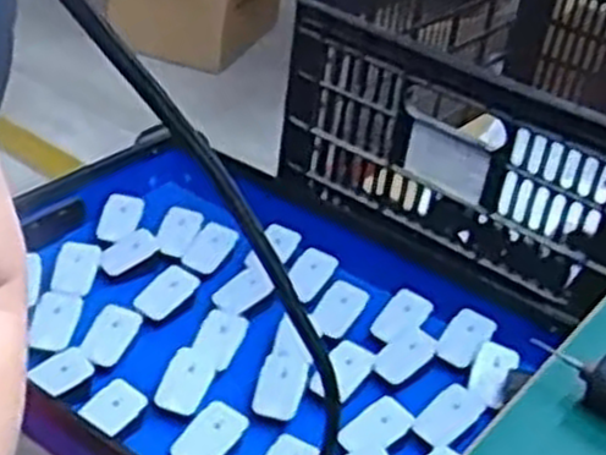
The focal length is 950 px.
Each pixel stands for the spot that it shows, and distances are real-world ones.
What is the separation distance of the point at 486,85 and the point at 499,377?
0.294 m

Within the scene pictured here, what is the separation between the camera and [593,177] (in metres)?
0.916

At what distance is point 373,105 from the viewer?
1056 millimetres

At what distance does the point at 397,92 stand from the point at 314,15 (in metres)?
0.136

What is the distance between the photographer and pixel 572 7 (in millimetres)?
1516

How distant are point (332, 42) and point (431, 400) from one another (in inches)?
16.28

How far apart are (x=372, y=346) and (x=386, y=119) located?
251 mm

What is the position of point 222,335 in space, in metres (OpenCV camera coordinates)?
(-0.083, 0.111, 0.975)

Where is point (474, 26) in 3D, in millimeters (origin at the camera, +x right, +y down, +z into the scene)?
(277, -324, 1527)

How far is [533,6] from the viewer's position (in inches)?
61.69

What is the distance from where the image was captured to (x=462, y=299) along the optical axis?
1039 millimetres

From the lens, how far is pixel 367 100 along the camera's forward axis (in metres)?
1.060

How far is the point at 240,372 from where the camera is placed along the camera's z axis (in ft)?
3.094

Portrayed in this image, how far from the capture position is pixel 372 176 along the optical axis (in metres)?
1.112

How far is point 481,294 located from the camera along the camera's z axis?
102.7 centimetres

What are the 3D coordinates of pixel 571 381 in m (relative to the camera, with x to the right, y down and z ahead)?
(0.163, 0.093, 0.576)

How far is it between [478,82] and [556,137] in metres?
0.098

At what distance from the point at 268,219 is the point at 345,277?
0.428 ft
